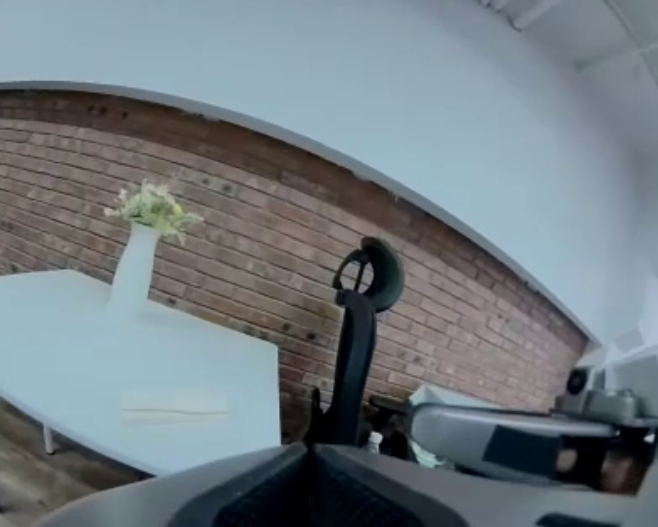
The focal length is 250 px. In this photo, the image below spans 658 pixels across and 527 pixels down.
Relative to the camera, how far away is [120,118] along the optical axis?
2.617ft

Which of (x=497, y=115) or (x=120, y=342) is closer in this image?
(x=120, y=342)

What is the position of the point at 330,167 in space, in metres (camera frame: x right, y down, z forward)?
(0.009, -0.367, 0.974)

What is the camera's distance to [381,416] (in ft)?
2.990

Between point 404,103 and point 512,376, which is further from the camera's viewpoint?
point 512,376

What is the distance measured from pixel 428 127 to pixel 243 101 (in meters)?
0.657

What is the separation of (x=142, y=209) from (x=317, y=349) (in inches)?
29.96

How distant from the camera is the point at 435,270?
1.075 metres

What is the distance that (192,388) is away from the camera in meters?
0.366

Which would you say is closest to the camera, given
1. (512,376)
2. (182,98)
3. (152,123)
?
(182,98)

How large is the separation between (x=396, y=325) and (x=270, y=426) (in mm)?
784

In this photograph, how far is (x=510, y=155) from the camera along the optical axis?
1013mm

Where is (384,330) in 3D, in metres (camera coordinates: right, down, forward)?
(0.235, 0.275, 1.025)

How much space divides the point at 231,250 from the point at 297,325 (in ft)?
1.235

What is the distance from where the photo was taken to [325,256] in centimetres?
97.2

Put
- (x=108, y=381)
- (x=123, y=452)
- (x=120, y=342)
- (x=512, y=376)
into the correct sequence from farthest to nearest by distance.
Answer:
(x=512, y=376)
(x=120, y=342)
(x=108, y=381)
(x=123, y=452)

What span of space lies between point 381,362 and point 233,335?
0.640 m

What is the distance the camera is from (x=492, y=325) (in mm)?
1158

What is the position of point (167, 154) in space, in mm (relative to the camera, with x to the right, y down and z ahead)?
(-588, -436, 845)

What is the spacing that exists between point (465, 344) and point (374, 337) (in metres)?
0.957

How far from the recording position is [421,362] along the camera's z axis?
106.7 centimetres

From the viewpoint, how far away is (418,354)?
1.062m

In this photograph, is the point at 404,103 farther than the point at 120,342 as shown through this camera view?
Yes
